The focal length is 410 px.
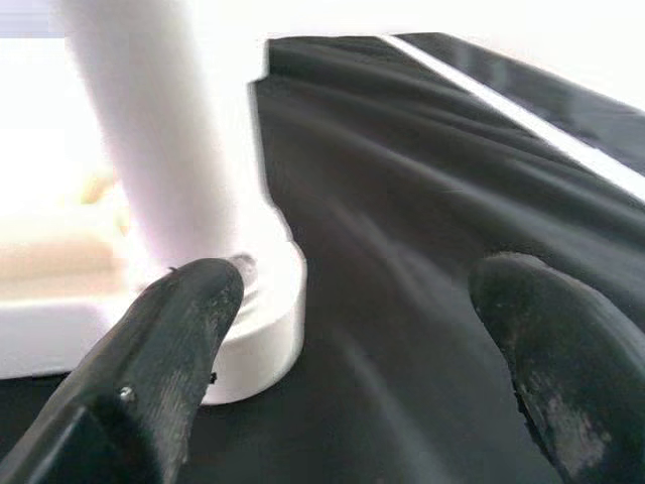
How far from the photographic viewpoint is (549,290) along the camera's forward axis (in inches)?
2.98

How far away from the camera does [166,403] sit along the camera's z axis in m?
0.065

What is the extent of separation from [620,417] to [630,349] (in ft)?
0.034

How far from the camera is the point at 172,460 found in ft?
0.209

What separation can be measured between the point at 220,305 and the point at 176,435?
2.5 cm

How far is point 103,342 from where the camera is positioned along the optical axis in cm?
6.3

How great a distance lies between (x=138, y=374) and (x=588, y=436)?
0.069 meters

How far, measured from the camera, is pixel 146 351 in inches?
2.48

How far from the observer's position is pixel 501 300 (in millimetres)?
88

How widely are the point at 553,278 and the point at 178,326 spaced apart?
0.228ft

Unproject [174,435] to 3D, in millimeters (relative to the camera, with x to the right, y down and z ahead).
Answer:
(-24, 32, 66)

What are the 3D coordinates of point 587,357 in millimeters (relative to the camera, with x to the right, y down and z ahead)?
(41, 19, 64)

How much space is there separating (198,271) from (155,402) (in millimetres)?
29

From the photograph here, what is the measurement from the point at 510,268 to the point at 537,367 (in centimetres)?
2.2

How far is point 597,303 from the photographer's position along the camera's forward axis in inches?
2.73

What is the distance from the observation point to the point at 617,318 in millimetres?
67

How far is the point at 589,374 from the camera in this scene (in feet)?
0.205

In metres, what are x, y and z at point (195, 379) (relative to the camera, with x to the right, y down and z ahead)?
(-0.023, 0.025, 0.072)
